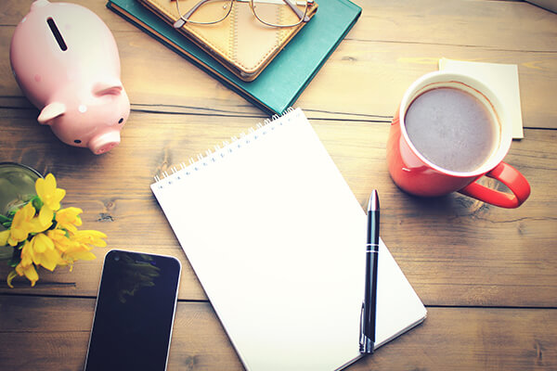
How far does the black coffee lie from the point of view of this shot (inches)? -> roughly 14.3 inches
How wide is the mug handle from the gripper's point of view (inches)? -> roughly 1.3 inches
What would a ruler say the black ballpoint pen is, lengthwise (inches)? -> roughly 5.2 inches
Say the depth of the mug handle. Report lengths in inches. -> roughly 14.3 inches
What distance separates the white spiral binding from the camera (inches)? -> roughly 16.1 inches
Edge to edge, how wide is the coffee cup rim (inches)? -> roughly 3.4 inches
